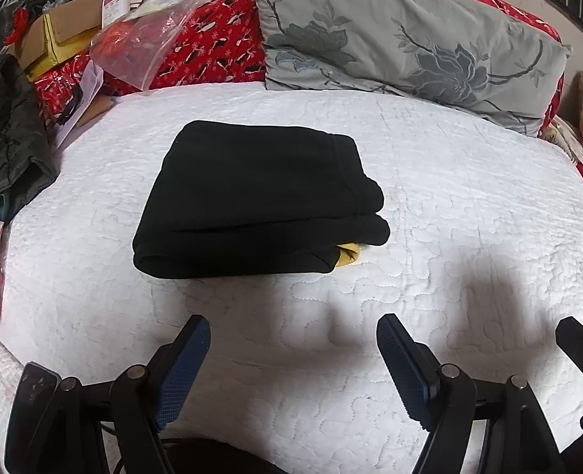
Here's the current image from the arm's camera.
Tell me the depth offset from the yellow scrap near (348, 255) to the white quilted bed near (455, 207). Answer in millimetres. 42 mm
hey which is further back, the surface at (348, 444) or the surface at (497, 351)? The surface at (497, 351)
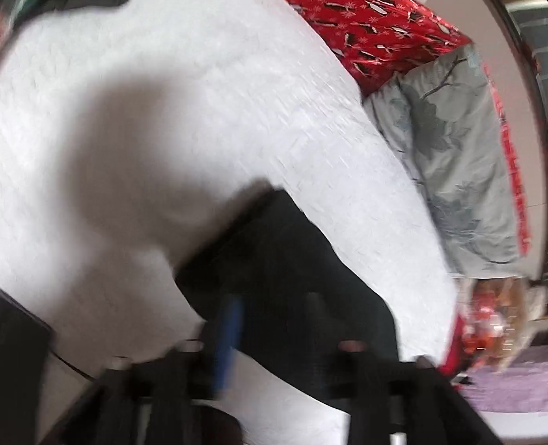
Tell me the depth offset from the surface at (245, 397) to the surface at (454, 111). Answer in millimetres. 129 mm
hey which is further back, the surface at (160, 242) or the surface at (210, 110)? The surface at (210, 110)
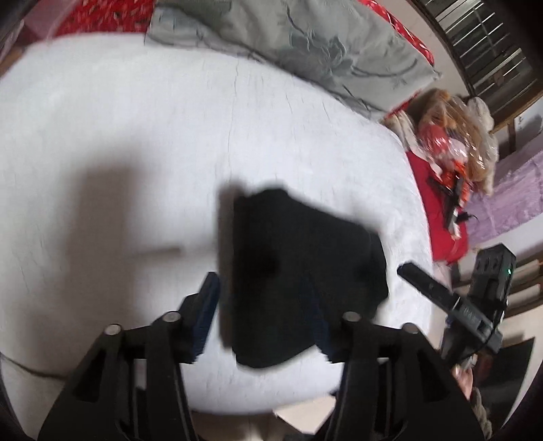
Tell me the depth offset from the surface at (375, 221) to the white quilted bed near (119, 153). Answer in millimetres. -151 mm
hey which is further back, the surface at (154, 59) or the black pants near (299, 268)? The surface at (154, 59)
